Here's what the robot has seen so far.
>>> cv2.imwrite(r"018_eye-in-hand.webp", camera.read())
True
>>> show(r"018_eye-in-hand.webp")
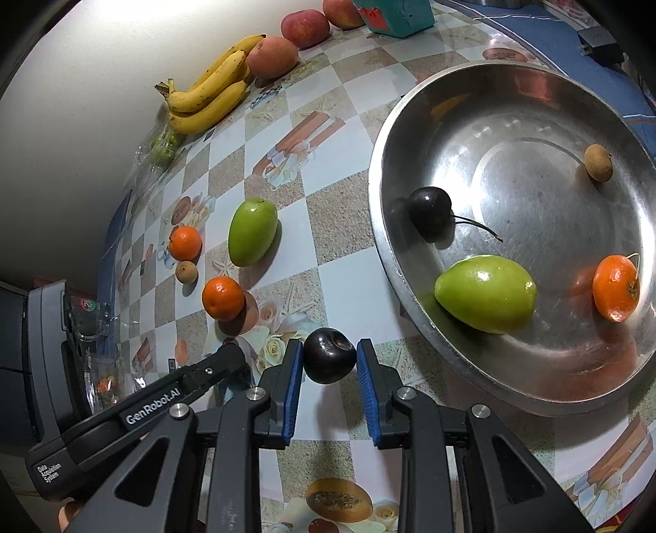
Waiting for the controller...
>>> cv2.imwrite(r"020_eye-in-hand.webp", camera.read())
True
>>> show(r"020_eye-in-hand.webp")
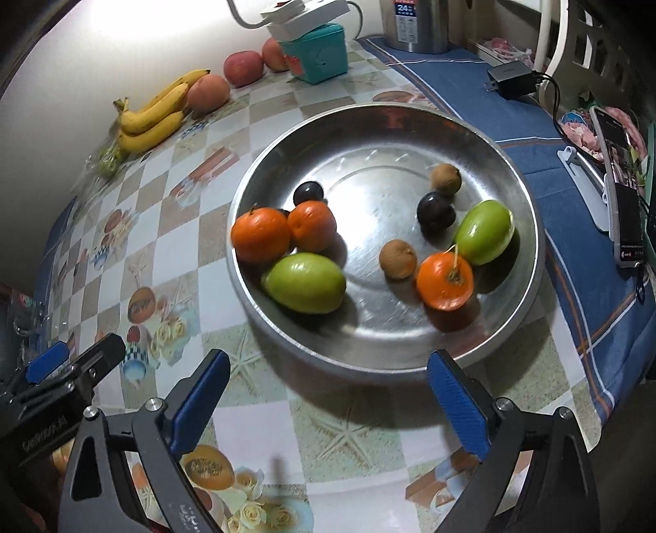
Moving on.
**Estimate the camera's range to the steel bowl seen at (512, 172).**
14.3cm.

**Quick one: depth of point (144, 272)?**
22.8cm.

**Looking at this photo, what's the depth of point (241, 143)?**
25.5cm.

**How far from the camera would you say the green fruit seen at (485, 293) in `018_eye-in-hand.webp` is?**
9.4cm.

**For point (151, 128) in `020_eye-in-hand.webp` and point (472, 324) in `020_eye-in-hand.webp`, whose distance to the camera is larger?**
Point (151, 128) in `020_eye-in-hand.webp`.

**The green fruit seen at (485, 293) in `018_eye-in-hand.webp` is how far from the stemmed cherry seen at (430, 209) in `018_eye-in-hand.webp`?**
5.9cm.

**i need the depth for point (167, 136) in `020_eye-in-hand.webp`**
32.5cm.

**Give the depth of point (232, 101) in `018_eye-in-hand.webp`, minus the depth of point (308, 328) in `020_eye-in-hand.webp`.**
12.3cm.

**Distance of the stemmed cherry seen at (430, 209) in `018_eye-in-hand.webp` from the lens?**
12.9cm.

